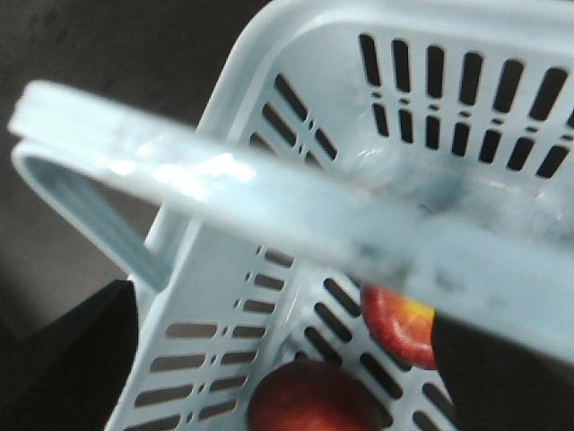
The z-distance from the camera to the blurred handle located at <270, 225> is eight centimetres.
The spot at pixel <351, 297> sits thirty-one centimetres from the camera.
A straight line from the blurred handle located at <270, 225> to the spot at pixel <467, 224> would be three centimetres long.
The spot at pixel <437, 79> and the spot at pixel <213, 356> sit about nineteen centimetres from each other.
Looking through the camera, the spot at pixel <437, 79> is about twenty-two centimetres away.
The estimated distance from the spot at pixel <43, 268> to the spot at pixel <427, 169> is thirty-three centimetres.
